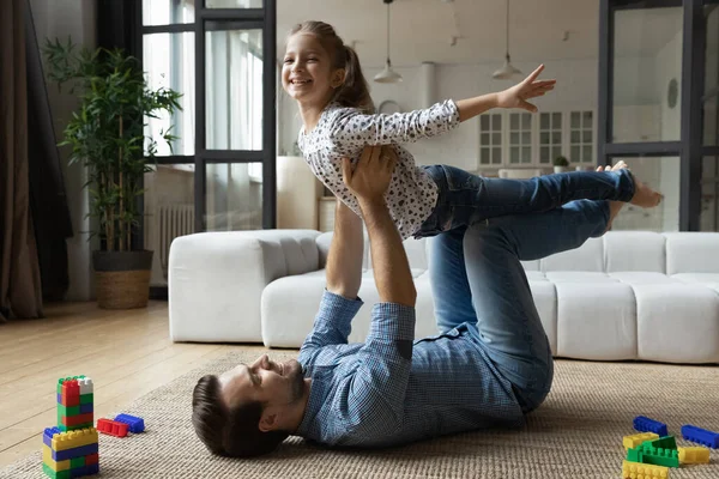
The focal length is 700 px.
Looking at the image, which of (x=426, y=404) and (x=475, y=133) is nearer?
(x=426, y=404)

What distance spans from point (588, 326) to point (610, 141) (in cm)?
169

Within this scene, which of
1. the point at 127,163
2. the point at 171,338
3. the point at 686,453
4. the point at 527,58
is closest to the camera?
the point at 686,453

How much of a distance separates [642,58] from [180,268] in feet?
9.52

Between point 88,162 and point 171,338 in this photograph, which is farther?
point 88,162

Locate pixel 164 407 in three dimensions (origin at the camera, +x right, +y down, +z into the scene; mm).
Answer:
(-591, 511, 2127)

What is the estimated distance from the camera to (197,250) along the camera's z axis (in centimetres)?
337

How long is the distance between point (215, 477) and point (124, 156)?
3528 millimetres

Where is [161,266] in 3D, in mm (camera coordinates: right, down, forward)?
(-1477, 201, 5215)

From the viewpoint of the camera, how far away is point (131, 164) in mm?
4641

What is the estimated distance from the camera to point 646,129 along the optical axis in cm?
412

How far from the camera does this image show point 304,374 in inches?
68.1

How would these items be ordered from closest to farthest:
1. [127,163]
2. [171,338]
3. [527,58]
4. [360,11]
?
1. [171,338]
2. [127,163]
3. [360,11]
4. [527,58]

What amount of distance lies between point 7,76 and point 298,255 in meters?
2.04

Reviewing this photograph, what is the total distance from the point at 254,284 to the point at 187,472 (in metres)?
1.72

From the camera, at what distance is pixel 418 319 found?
299 centimetres

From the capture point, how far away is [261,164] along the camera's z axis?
15.2 ft

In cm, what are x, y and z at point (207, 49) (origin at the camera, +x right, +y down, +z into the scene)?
(-101, -126, 466)

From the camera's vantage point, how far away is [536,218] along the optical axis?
6.57 feet

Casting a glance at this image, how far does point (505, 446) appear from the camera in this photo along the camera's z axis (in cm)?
175

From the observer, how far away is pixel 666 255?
3.56 metres

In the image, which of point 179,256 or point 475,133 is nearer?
point 179,256

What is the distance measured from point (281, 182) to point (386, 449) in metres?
7.70
